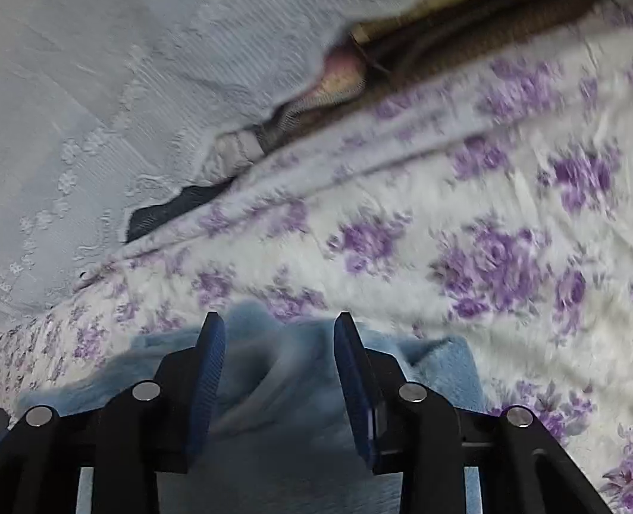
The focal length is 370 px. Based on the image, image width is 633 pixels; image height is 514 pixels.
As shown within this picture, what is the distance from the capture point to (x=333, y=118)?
16.44 inches

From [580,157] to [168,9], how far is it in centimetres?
43.5

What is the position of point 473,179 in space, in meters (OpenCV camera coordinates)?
(0.105, -0.049, 0.223)

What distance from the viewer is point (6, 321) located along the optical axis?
0.776m

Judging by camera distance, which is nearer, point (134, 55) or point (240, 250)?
point (240, 250)

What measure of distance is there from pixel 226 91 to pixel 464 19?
298mm

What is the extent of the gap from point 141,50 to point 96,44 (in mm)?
77

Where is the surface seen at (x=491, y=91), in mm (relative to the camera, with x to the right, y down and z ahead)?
(126, -113, 218)

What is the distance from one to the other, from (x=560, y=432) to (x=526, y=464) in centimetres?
9.7

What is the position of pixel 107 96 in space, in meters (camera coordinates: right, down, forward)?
(-0.292, -0.226, 0.420)

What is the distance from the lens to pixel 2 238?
22.77 inches

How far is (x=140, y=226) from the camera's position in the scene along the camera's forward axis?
21.85 inches

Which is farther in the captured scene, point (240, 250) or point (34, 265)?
point (34, 265)

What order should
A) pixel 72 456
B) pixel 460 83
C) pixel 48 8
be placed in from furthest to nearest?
pixel 48 8, pixel 460 83, pixel 72 456

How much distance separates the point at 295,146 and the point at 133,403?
14.22 inches

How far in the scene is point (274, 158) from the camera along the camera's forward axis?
0.413 meters

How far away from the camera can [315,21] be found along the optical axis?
0.334 meters

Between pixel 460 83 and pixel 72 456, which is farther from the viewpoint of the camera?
pixel 460 83

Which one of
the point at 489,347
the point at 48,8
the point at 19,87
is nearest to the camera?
the point at 489,347

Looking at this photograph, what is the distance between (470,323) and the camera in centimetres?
18.5

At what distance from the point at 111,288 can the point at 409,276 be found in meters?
0.433

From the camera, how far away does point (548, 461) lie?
57mm

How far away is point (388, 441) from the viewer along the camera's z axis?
0.230 ft
